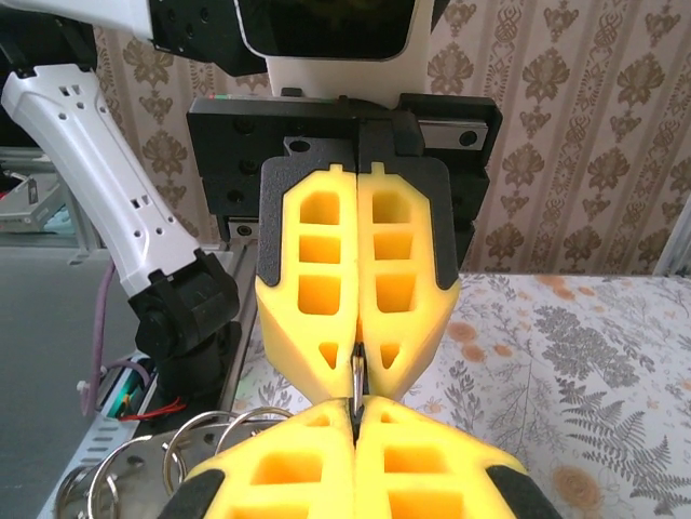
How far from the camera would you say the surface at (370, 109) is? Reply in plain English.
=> 13.8 cm from the camera.
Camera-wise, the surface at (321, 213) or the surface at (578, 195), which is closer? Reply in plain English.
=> The surface at (321, 213) is the nearer one.
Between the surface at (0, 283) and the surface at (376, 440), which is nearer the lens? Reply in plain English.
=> It looks like the surface at (376, 440) is nearer.
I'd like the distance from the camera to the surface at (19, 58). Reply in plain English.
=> I'd say 31.7 cm.
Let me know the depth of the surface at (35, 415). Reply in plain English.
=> Its depth is about 41.3 cm.
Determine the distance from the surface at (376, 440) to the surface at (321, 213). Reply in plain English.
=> approx 6.6 cm
